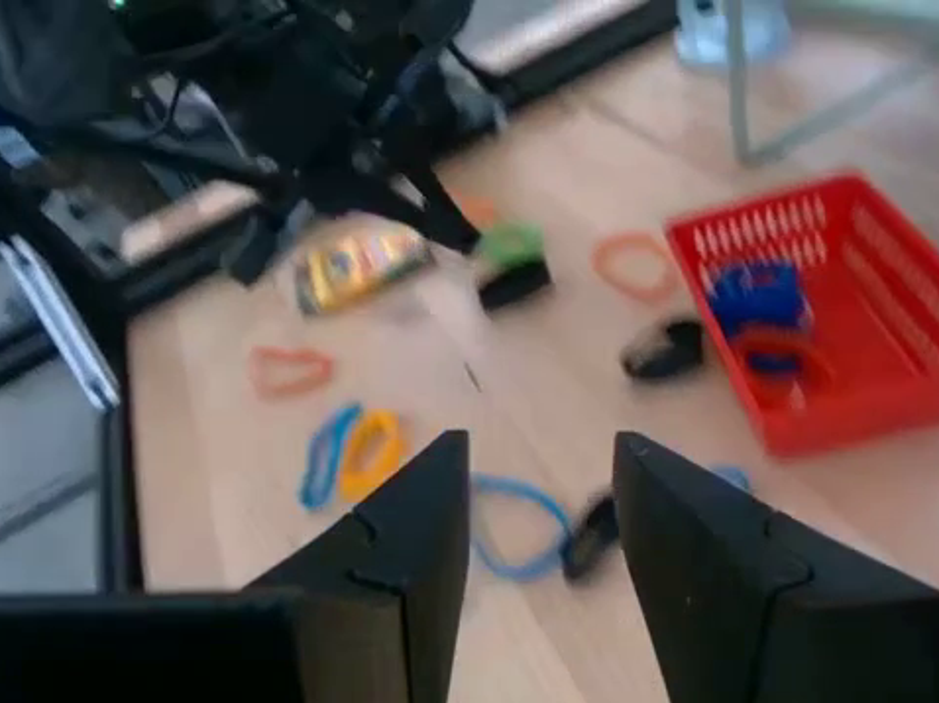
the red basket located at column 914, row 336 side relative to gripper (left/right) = Right
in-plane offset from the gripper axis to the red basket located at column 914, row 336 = Right by 8.2 in / down by 2.1 in
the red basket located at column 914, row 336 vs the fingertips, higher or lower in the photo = Higher
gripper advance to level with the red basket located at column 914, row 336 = 8.3 in
